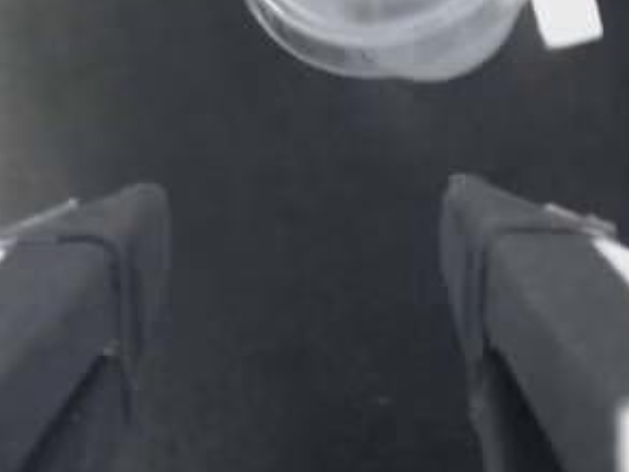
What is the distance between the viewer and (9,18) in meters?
0.23

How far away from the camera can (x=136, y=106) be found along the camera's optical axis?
222 mm

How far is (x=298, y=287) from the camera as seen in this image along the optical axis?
20.5cm

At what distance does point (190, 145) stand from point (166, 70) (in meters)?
0.01

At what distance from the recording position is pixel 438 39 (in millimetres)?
206

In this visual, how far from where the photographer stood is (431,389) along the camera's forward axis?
0.20 meters

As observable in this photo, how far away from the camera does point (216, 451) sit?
20.1 cm

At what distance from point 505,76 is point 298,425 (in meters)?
0.06

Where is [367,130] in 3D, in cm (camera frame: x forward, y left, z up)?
(21.0, -0.8, 1.6)

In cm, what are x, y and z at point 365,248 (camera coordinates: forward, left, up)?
(20.4, -0.7, -0.2)

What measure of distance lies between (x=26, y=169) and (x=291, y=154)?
0.04 m

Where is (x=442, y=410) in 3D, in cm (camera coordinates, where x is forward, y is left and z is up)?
(19.3, -1.8, -2.4)

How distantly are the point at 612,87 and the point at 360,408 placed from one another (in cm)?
5.9

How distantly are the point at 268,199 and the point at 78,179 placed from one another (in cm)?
3.3

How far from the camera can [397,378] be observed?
19.6cm

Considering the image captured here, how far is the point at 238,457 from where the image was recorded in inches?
7.85

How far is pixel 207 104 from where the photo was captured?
8.59 inches

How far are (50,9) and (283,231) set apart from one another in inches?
2.37
